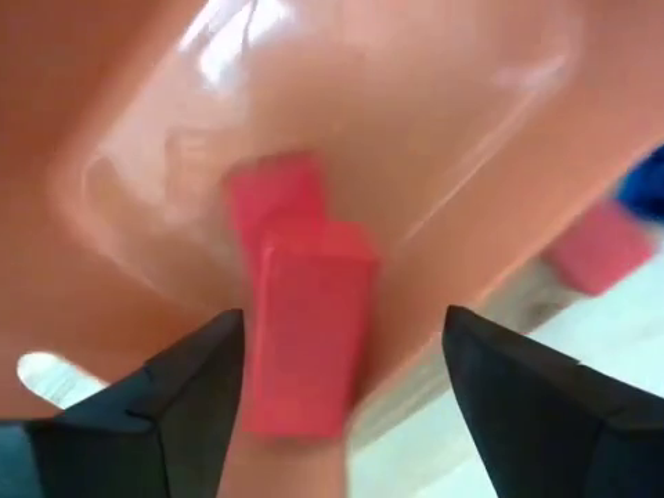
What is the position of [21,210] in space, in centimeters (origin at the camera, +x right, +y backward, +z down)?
(-10.1, -13.9, -1.2)

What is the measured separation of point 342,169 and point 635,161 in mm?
88

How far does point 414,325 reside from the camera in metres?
0.15

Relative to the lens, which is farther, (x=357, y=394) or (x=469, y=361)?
(x=357, y=394)

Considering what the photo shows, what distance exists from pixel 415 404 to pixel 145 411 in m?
0.18

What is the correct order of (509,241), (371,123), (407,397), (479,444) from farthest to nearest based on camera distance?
(407,397) > (371,123) > (509,241) > (479,444)

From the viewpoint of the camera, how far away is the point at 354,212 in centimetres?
17.3

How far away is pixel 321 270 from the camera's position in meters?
0.12

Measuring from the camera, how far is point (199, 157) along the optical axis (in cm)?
15.7

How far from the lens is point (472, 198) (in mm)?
167

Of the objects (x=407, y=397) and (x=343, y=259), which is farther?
(x=407, y=397)

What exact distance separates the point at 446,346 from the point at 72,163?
0.13m

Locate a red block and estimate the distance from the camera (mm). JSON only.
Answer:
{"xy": [305, 339], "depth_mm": 121}

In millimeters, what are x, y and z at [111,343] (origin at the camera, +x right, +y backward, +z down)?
(-73, -142, 31)

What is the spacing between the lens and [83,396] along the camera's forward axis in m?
0.12

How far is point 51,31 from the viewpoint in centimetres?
10.4

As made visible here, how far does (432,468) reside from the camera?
0.23 m

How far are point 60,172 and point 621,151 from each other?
0.17m
